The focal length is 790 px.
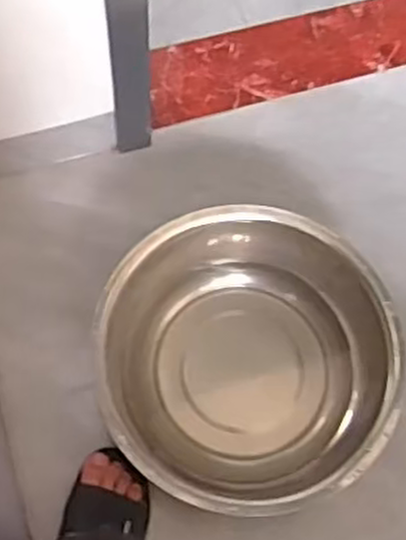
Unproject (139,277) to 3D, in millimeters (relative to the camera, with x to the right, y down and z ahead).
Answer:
(-82, 9, 1019)

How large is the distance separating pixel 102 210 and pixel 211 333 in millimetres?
264

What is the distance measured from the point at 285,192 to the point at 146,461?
45.5 cm

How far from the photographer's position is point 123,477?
982 millimetres

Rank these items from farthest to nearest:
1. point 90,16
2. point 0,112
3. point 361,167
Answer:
point 361,167, point 0,112, point 90,16

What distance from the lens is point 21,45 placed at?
36.57 inches

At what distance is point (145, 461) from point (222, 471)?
0.421ft

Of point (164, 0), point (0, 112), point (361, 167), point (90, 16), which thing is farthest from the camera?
point (164, 0)

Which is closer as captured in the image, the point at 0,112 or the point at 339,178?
the point at 0,112

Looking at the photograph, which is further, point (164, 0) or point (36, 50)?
point (164, 0)

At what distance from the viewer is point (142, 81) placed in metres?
1.03

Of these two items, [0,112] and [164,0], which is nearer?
[0,112]

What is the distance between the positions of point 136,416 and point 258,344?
0.647ft

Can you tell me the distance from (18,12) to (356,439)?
629 millimetres

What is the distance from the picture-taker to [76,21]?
2.944 feet

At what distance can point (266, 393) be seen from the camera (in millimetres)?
1081

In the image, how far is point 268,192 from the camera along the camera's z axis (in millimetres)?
1160

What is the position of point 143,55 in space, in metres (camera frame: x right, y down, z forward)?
(-0.077, -0.277, 0.999)

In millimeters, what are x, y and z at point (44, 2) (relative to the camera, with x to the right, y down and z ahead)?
(-178, -300, 867)

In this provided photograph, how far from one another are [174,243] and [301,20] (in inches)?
19.55

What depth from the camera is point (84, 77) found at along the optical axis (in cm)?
99.9

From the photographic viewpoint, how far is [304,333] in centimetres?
104.6

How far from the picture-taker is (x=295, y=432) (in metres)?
1.06
